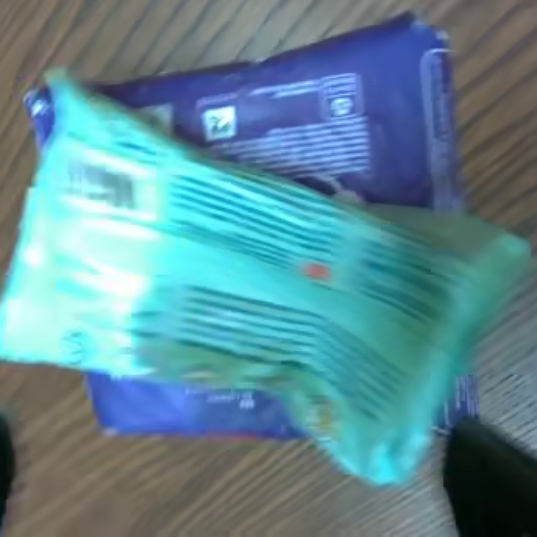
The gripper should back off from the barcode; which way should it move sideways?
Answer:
right
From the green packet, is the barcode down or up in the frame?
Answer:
up
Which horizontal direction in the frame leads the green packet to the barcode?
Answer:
left
